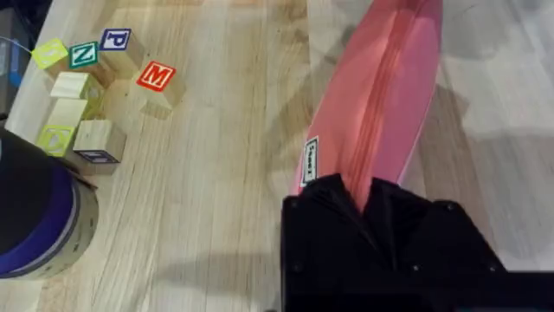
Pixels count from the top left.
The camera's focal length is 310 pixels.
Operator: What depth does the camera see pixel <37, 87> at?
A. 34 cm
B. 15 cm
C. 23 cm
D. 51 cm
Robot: A
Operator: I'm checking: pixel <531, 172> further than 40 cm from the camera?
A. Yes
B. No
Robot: B
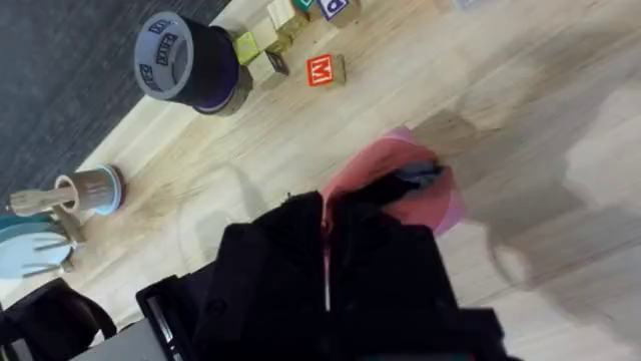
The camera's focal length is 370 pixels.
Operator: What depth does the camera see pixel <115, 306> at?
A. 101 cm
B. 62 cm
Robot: B
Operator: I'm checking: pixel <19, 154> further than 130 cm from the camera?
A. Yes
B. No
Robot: A
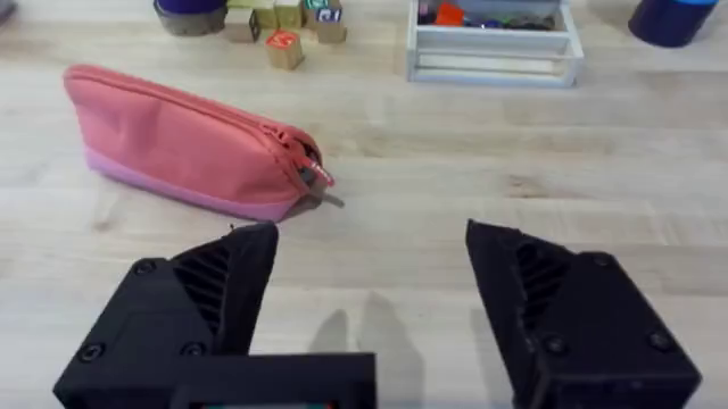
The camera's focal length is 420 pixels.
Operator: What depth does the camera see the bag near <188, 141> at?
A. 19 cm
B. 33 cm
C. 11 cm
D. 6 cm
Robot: B
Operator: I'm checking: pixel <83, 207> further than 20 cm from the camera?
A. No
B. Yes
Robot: B
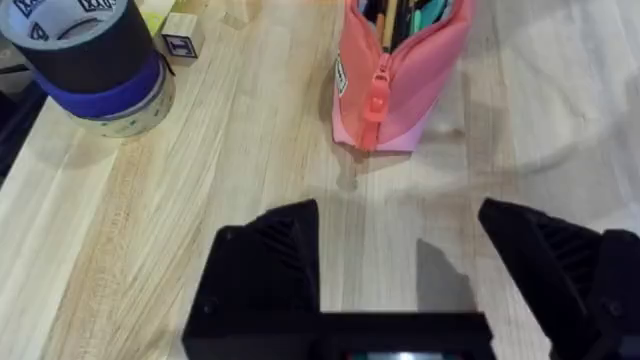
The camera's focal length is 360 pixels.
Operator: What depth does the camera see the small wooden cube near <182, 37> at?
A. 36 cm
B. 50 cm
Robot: A
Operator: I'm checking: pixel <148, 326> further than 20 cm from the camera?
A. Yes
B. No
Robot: A
